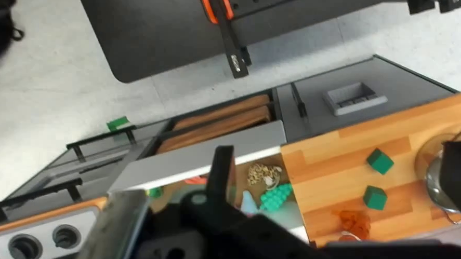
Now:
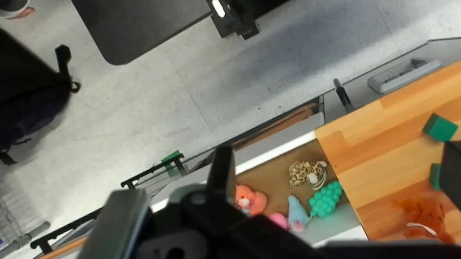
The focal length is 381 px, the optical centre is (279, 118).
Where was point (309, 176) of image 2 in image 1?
[265, 178]
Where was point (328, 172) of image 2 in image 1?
[281, 175]
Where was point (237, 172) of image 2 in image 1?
[204, 168]
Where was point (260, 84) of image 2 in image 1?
[217, 66]
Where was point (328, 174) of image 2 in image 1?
[281, 178]
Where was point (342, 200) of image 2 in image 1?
[288, 199]
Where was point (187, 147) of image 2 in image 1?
[136, 115]
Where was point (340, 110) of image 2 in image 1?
[298, 123]
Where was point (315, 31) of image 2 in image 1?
hidden
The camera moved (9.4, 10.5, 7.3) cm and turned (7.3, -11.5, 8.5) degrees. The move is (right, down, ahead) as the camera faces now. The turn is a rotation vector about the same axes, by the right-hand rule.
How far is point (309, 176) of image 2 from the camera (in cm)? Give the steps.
Same point in image 1: (265, 178)
Lens distortion: small
Without the rotation = (265, 178) rotated by (-7.3, 11.5, -8.5) degrees = (356, 226)
Shift in y = 226 - 176 = 50 px
Pixels from centre = 226 - 118 = 108 px
Depth = (focal length × move down - pixels from centre × move ahead) / shift = (381 × 10.5 - 108 × 7.3) / 50 = (4000.5 - 788.4) / 50 = 3212.1 / 50 = 64.2 cm
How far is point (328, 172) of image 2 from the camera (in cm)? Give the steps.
Same point in image 1: (281, 175)
Lens distortion: small
Without the rotation = (281, 175) rotated by (-7.3, 11.5, -8.5) degrees = (372, 221)
Shift in y = 221 - 172 = 49 px
Pixels from centre = 221 - 118 = 103 px
Depth = (focal length × move down - pixels from centre × move ahead) / shift = (381 × 10.5 - 103 × 7.3) / 49 = (4000.5 - 751.9) / 49 = 3248.6 / 49 = 66.3 cm
